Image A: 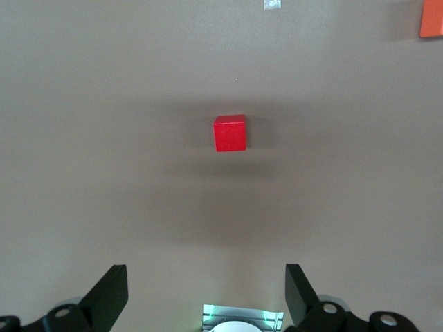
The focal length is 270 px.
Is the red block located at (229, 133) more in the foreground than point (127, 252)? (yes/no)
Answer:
Yes
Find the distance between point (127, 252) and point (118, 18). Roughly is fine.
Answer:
Approximately 46 centimeters
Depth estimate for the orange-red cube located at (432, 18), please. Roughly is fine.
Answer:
Approximately 37 centimeters
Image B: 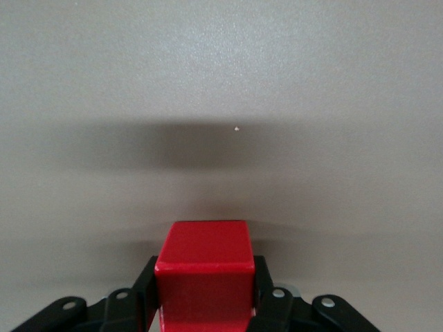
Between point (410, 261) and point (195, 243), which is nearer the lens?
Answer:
Point (195, 243)
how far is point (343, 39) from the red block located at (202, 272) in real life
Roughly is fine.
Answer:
Approximately 15 centimeters
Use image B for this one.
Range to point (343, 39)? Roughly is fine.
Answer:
Approximately 15 centimeters
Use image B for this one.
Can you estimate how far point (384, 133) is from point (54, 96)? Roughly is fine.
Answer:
Approximately 20 centimeters
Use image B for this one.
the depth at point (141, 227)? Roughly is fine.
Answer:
Approximately 18 centimeters
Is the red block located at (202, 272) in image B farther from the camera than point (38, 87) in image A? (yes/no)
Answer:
No
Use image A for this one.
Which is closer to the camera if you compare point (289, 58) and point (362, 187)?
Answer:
Point (289, 58)
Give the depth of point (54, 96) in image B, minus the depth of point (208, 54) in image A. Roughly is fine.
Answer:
-27 centimeters
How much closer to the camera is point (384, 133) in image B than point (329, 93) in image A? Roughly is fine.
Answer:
27 centimeters
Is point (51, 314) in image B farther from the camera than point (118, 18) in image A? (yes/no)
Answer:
No
